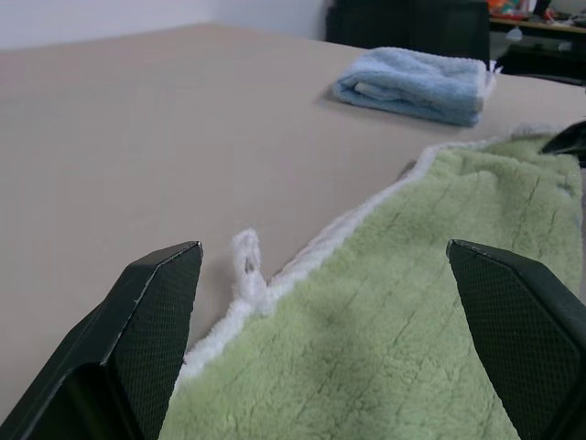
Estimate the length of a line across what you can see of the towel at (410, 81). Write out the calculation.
True span ~ 14.8 cm
Edges: (346, 70), (488, 96)
Span in pixels = sqrt((488 - 346)**2 + (96 - 70)**2) = 144 px
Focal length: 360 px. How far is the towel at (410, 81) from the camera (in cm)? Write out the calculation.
Depth = focal length * true span / span in pixels = 360 * 14.8 / 144 = 37.0 cm
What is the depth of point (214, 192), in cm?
23.7
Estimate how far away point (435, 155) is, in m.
0.254
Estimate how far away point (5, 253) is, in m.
0.179
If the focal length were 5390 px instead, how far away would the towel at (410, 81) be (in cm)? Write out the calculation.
Depth = focal length * true span / span in pixels = 5390 * 14.8 / 144 = 554.0 cm
